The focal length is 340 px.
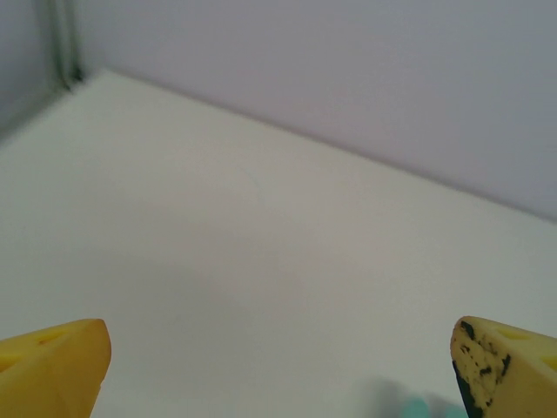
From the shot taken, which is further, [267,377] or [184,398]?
[267,377]

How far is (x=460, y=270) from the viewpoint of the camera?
15.66 inches

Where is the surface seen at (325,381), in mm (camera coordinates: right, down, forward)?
(39, 135, 265)

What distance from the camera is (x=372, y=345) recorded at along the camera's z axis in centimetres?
29.9

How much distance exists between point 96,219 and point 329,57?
1.062ft

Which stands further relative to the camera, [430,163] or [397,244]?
[430,163]

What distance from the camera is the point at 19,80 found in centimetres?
40.8

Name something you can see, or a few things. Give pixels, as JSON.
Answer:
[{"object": "paper box", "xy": [420, 409]}]

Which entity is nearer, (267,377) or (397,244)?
(267,377)

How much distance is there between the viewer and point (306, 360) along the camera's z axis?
0.273 m

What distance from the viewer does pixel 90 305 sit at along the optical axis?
0.256 meters

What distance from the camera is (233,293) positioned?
297 mm

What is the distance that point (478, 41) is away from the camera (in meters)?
0.386

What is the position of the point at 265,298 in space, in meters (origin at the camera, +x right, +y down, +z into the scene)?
(-0.009, 0.079, 0.302)

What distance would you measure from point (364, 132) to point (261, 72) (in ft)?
0.546

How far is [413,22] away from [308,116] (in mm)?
169

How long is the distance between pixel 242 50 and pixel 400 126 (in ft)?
0.776

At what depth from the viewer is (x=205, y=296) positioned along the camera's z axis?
0.287 m
